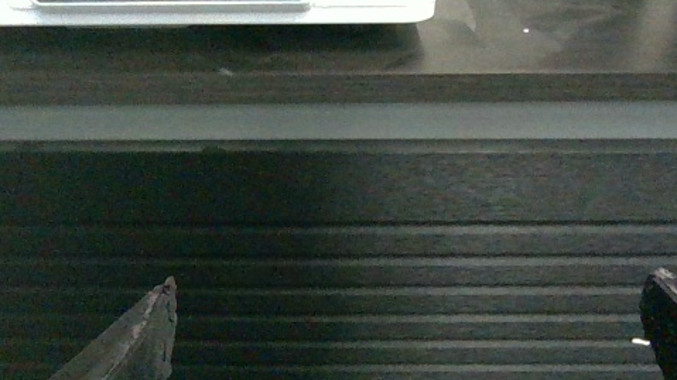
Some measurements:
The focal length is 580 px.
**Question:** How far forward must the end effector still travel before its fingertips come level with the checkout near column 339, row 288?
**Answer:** Around 16.7 centimetres to go.

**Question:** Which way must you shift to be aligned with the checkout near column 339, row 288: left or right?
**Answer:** For the checkout near column 339, row 288, it's left.

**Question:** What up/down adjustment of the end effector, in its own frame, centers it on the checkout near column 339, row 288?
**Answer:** The gripper should go 14.4 centimetres down.

